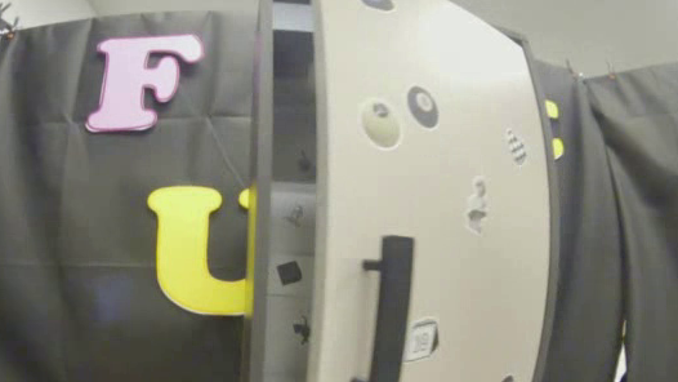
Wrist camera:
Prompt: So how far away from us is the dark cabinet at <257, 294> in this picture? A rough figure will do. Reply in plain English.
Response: 0.48 m.

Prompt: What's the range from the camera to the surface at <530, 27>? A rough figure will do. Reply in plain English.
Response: It's 2.06 m away.

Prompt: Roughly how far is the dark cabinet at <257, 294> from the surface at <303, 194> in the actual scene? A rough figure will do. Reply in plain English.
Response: Somewhere around 0.42 m.

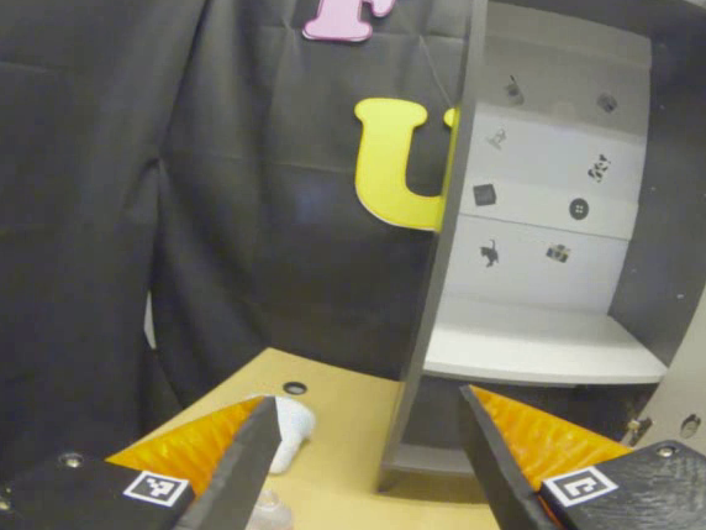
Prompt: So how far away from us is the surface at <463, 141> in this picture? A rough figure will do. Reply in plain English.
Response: 0.43 m.

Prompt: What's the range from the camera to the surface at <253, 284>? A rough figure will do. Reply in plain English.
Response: It's 1.21 m away.

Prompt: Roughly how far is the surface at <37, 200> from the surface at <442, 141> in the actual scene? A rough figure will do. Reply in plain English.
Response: Somewhere around 1.07 m.

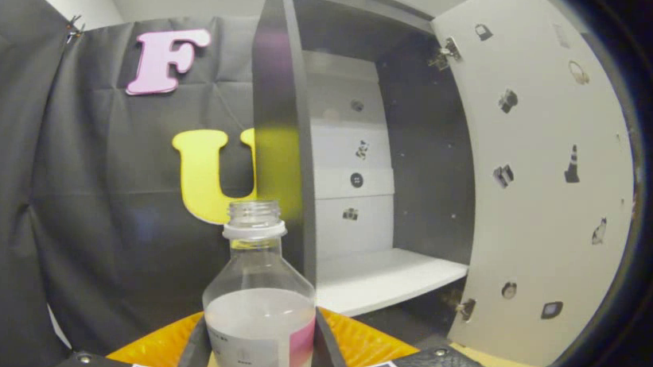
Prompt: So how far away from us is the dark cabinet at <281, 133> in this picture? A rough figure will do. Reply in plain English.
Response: 0.43 m.

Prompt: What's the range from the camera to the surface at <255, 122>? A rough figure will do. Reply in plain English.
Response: It's 0.69 m away.

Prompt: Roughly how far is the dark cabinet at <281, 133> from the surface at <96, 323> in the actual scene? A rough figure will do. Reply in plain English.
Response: Somewhere around 1.07 m.

